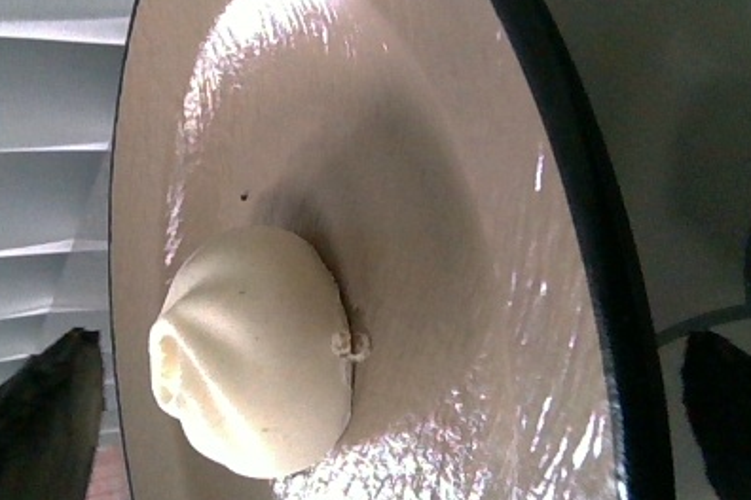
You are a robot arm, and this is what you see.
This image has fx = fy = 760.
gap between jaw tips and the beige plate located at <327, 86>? Roughly 7.4 cm.
